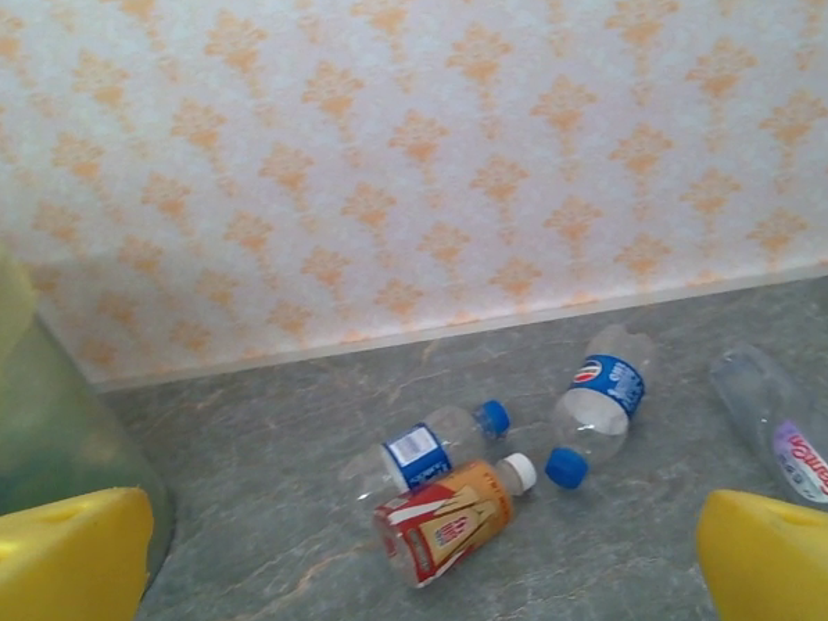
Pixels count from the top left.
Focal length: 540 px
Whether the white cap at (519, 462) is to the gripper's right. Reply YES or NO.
YES.
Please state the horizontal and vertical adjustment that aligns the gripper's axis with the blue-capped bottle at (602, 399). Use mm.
146 mm right / 186 mm down.
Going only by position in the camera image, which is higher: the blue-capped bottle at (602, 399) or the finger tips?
The blue-capped bottle at (602, 399).
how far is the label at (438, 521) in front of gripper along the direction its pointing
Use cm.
21.3 cm.
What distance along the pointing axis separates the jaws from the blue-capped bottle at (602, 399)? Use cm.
29.9 cm.
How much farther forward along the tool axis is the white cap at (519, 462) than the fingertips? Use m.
0.276 m.
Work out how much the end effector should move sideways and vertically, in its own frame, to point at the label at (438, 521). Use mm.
10 mm right / 230 mm down.
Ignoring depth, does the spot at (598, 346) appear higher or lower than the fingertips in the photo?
Higher.
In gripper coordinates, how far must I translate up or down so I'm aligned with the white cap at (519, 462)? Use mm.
231 mm down.
